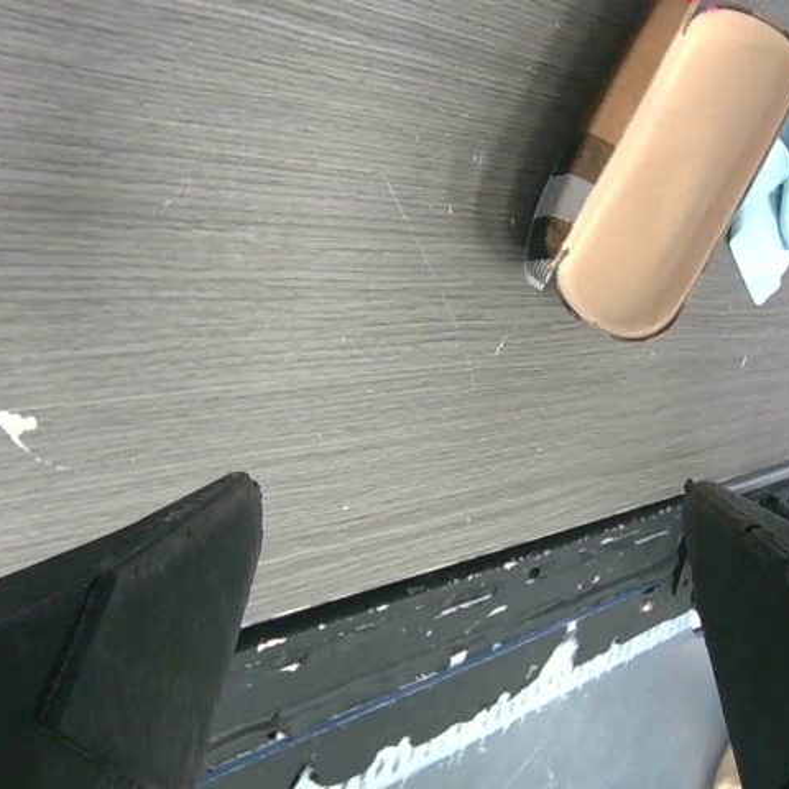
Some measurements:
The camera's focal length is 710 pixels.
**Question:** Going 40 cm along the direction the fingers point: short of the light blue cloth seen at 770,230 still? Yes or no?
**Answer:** No

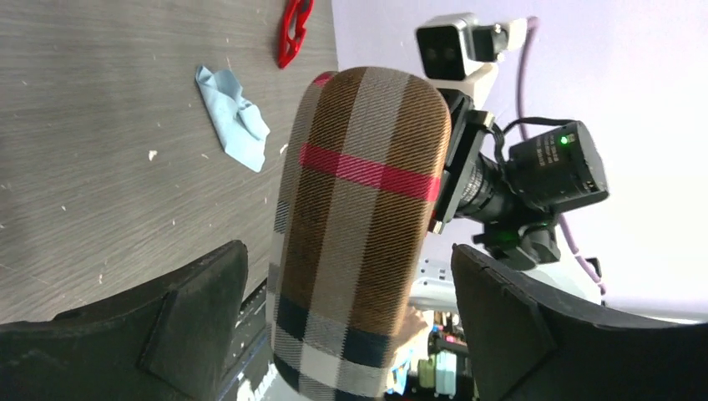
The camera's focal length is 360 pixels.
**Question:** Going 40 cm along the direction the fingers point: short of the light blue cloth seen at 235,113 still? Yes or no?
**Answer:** No

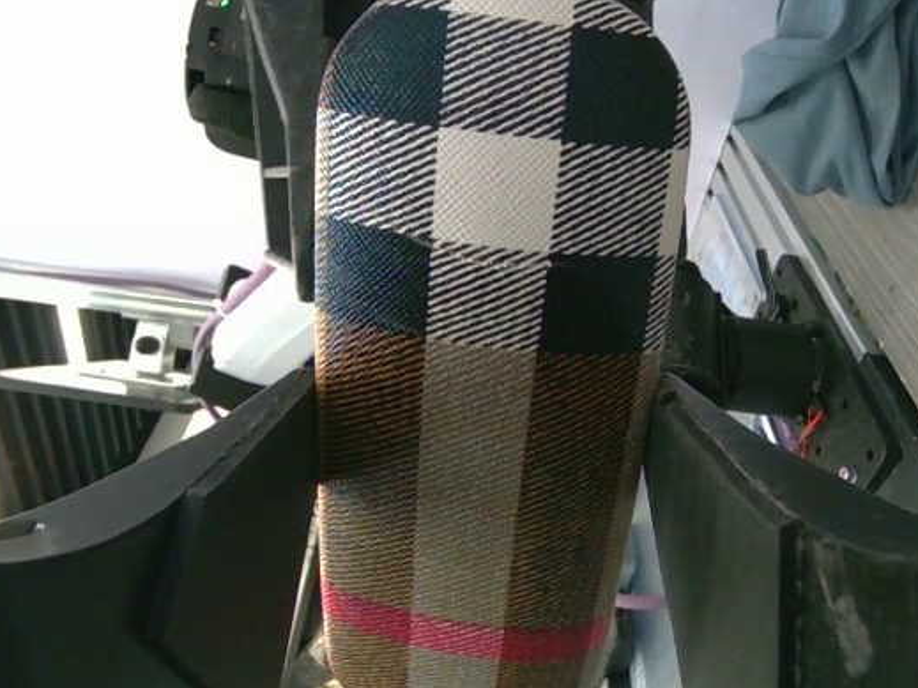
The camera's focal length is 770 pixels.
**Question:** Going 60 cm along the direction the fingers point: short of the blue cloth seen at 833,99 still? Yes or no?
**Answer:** No

